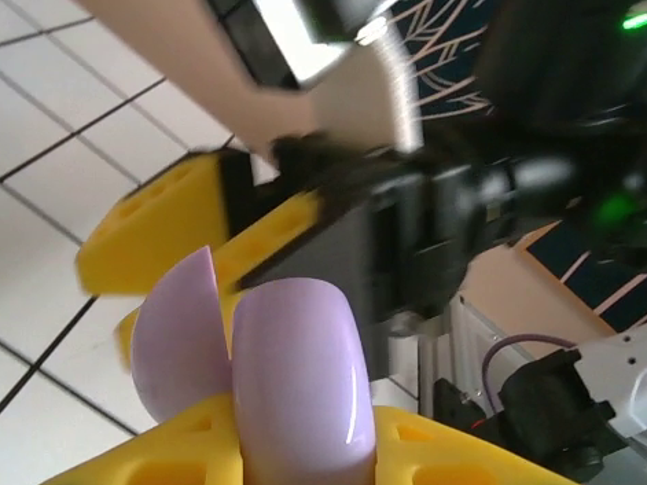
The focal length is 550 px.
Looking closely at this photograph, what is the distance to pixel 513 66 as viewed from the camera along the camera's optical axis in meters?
0.195

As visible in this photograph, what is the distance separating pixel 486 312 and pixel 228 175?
65.7cm

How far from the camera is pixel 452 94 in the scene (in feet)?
2.137

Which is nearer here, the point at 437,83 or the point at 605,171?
the point at 605,171

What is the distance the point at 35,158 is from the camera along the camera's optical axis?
397 mm

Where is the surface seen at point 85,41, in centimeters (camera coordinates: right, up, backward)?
(-24.6, 20.8, -54.7)

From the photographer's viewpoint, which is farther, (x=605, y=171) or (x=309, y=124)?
(x=309, y=124)

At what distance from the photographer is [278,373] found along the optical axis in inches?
2.81

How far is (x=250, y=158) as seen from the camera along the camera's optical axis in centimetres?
20.8

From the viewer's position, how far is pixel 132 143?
0.490 m

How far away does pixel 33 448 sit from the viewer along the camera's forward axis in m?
0.271

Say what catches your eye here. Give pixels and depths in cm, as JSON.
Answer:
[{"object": "little green light", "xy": [640, 15], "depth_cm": 17.1}]

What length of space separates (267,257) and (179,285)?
4.0 cm

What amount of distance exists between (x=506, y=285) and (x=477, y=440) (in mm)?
726

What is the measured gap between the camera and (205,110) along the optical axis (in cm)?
62.9

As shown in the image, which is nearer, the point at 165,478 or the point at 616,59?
the point at 165,478

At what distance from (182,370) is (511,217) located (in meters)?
0.160

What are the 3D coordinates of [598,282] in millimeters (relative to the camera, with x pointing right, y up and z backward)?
(370, -53, -742)
